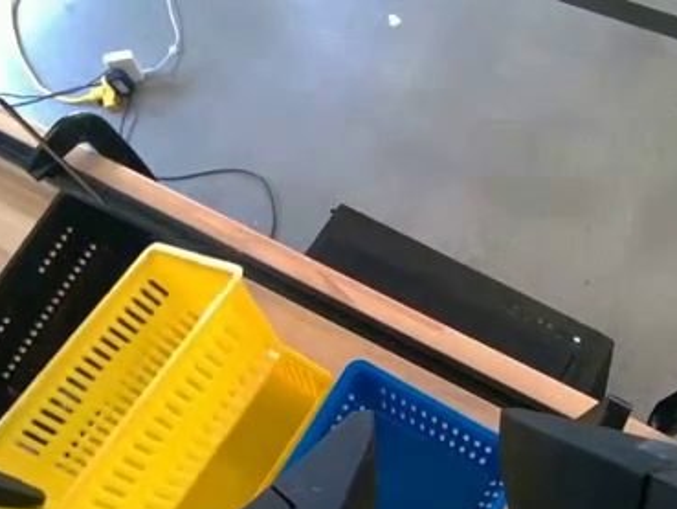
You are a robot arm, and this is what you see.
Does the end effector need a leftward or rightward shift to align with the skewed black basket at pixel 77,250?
left

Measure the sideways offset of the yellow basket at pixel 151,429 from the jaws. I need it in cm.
left 14cm

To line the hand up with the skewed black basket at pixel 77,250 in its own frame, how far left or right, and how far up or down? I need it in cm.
left 24cm / down 4cm

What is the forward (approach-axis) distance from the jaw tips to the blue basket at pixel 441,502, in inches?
about 9in

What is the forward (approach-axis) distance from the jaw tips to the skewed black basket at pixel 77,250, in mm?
about 334mm

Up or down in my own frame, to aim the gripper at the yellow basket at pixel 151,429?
down

